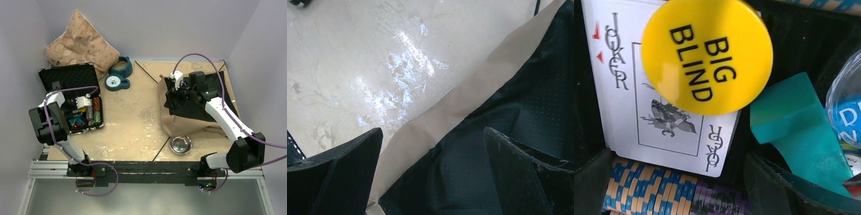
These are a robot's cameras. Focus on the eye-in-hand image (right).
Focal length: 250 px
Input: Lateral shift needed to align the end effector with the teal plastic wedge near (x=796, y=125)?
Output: right 4.8 cm
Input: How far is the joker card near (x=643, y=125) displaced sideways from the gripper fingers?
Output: left 1.6 cm
